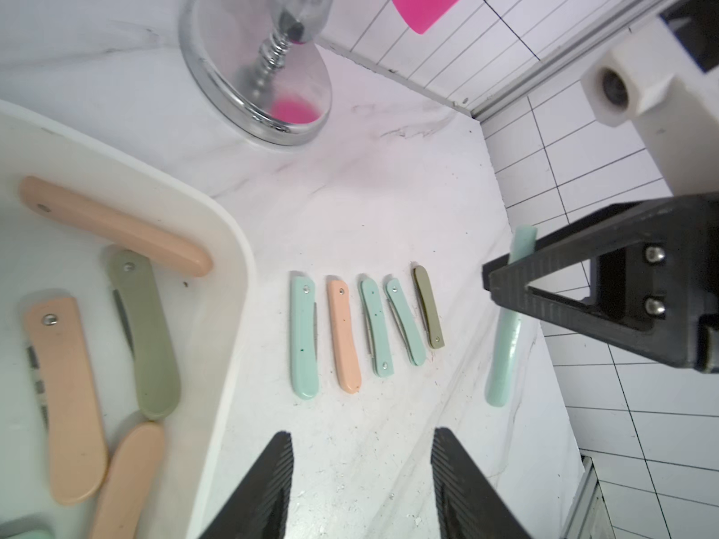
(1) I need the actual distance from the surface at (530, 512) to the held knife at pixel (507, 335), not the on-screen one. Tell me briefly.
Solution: About 0.439 m, straight-line.
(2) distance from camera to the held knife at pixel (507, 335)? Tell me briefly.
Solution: 0.166 m from the camera.
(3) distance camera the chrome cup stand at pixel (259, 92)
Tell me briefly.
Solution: About 0.274 m from the camera.
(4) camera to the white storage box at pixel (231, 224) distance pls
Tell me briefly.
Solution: I'd estimate 0.178 m.
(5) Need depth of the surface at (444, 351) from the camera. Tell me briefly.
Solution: 0.400 m.
